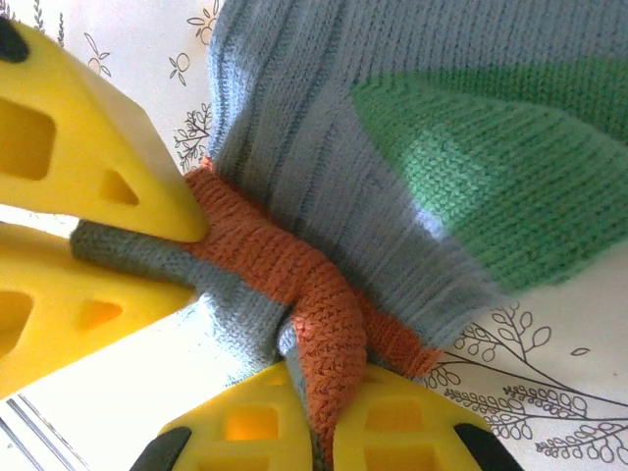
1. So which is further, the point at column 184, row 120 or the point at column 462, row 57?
point at column 184, row 120
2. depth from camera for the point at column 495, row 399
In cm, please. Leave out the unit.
8.4
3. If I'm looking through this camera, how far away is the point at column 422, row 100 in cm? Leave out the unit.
6.6
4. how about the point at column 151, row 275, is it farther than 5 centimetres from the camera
Yes
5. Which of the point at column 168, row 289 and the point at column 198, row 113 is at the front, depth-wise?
point at column 168, row 289
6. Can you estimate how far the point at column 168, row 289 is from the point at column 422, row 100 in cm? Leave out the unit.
5.6
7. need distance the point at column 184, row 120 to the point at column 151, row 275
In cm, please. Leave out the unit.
6.9
